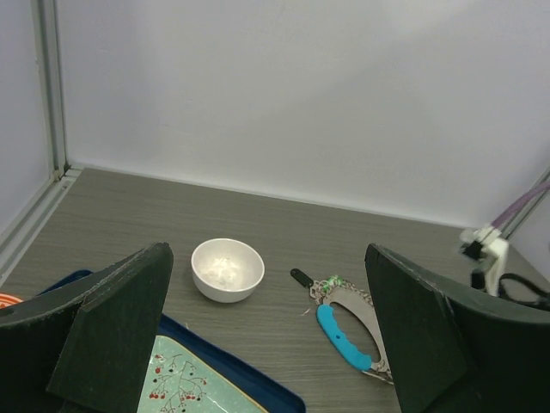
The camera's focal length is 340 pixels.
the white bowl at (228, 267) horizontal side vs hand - Left
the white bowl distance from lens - 54.1 centimeters
